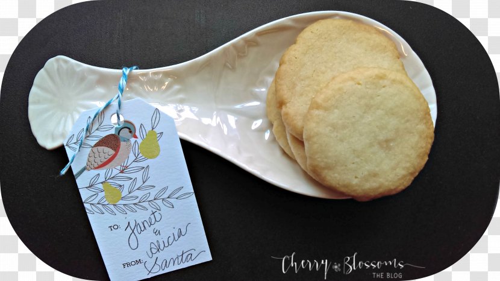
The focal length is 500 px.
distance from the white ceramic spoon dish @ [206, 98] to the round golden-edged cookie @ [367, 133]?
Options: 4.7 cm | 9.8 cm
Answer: 9.8 cm
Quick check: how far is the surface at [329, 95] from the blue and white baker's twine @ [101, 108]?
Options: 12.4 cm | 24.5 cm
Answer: 12.4 cm
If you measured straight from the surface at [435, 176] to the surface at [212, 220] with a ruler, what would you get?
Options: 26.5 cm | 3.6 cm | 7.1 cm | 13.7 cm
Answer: 13.7 cm
